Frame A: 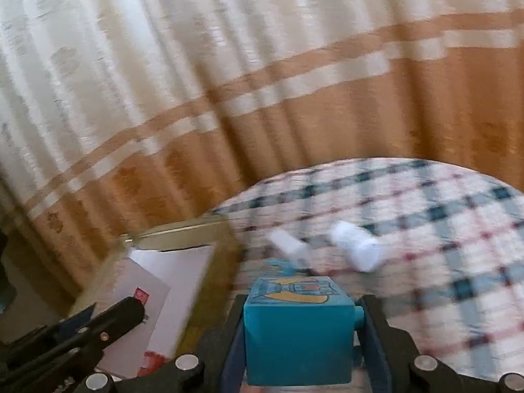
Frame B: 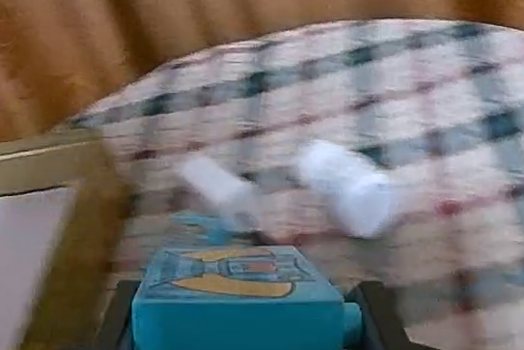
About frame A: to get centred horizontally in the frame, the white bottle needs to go left.
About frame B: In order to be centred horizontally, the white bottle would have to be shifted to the left.
